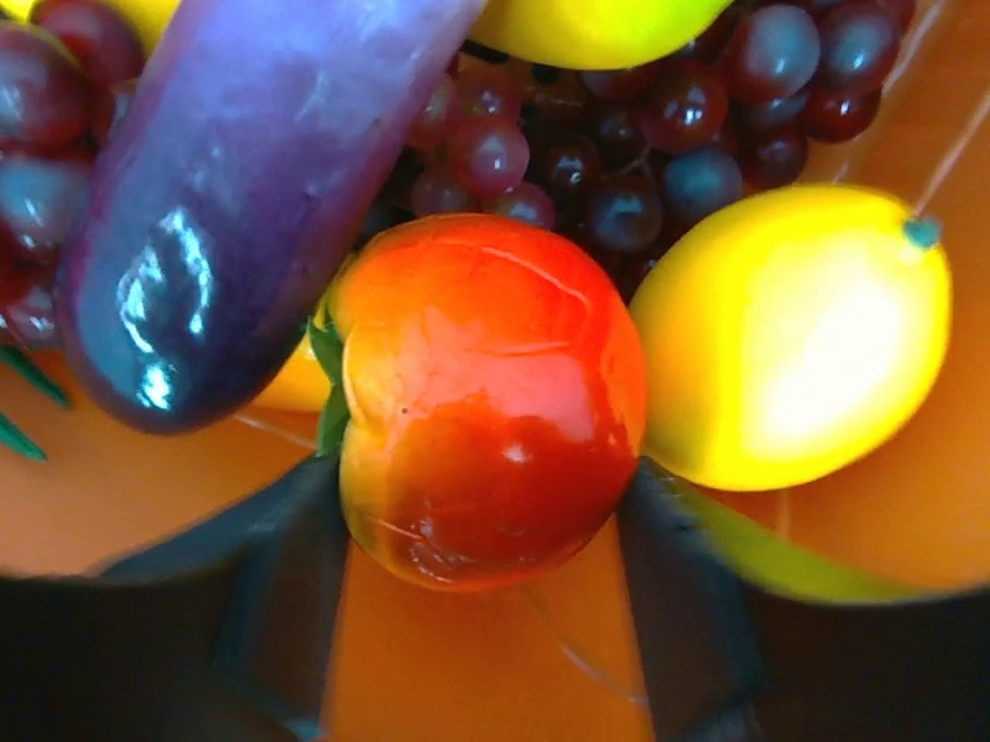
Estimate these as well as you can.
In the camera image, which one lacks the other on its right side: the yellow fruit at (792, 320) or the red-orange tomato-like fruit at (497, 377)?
the yellow fruit
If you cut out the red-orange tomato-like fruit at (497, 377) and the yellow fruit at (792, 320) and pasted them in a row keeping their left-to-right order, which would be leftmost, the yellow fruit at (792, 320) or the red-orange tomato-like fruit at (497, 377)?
the red-orange tomato-like fruit
